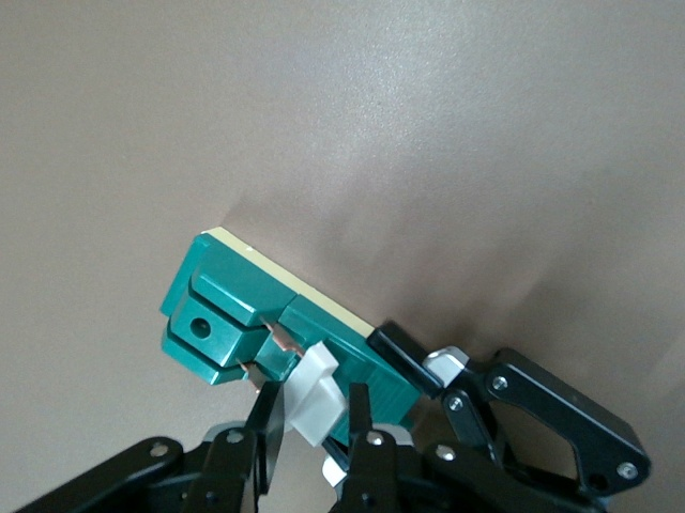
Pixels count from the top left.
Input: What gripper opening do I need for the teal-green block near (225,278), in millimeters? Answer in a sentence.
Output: Edge to edge, the teal-green block near (225,278) spans 38 mm.
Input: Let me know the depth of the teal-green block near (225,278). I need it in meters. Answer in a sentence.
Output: The distance between the lens and the teal-green block near (225,278) is 0.165 m.
